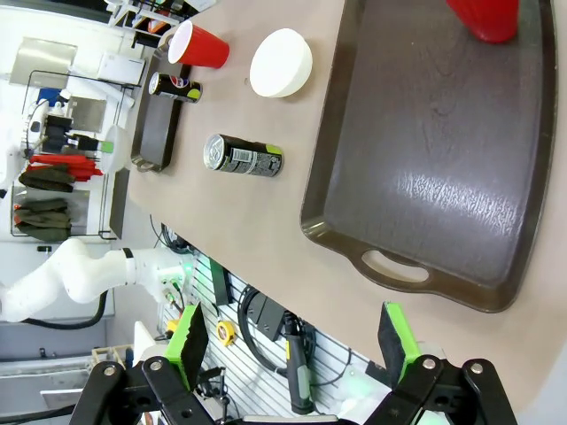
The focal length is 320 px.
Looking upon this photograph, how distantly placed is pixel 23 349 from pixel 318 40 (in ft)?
18.090

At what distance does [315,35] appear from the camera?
1.485ft

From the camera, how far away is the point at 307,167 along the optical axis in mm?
464

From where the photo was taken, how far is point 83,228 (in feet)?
13.122

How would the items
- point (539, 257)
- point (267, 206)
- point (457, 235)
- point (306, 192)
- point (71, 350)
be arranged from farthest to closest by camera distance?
point (71, 350) → point (267, 206) → point (306, 192) → point (457, 235) → point (539, 257)

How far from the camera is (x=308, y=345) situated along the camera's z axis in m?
0.630

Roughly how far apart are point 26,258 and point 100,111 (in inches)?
92.38

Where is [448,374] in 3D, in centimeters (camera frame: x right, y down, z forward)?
(5.1, 4.9, 8.5)

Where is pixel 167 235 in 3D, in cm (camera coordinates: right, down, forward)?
(-40.9, 5.7, 104.5)

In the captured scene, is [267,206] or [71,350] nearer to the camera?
[267,206]

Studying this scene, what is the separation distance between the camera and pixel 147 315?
342.5cm

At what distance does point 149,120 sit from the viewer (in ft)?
2.950

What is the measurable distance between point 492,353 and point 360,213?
9.12 inches

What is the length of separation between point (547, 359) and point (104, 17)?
4.742 m

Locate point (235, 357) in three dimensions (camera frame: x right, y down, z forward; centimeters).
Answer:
(-14.7, 38.5, 83.5)

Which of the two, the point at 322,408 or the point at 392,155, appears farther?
the point at 322,408

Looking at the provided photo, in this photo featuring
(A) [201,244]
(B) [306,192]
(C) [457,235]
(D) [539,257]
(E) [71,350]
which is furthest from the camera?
(E) [71,350]

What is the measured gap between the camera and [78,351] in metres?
4.071

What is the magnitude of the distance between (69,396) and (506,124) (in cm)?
115.3

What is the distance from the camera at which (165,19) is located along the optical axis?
229.5 cm

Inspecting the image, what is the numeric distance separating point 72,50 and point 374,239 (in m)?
4.451

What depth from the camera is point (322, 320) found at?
0.438 meters

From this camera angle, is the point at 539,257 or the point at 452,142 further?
the point at 452,142
